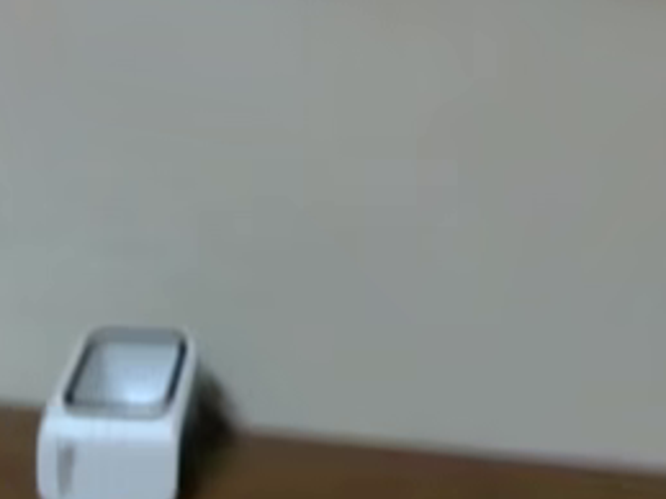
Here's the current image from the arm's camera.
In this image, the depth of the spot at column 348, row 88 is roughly 59.9cm.
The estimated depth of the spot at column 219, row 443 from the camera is 65.1cm.
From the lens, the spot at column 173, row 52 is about 61.3cm away.
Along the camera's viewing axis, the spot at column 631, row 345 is 61.0cm out.
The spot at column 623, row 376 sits 61.7cm from the camera.
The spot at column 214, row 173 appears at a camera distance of 63.0cm.
